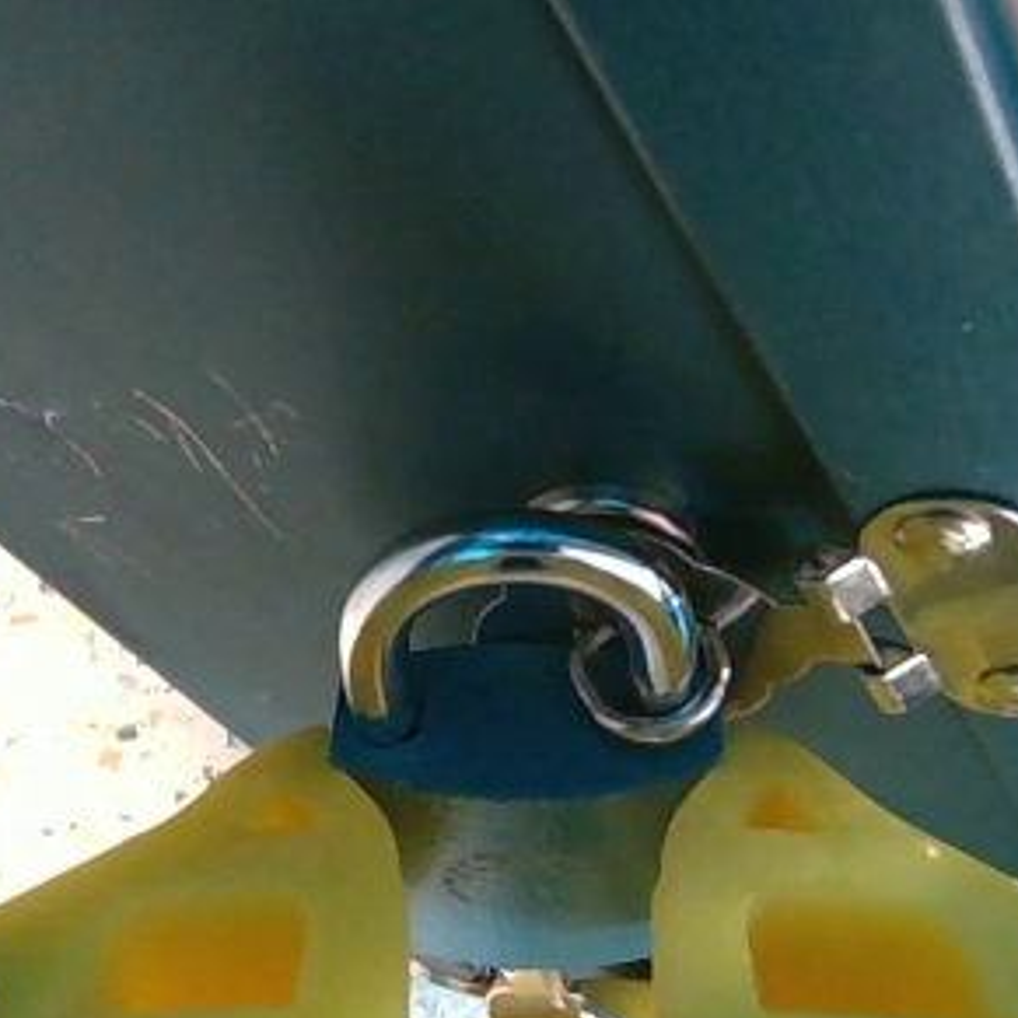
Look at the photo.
gripper aperture needed for the padlock? (Unit: centimetres) Answer: Just about 2.3 cm.
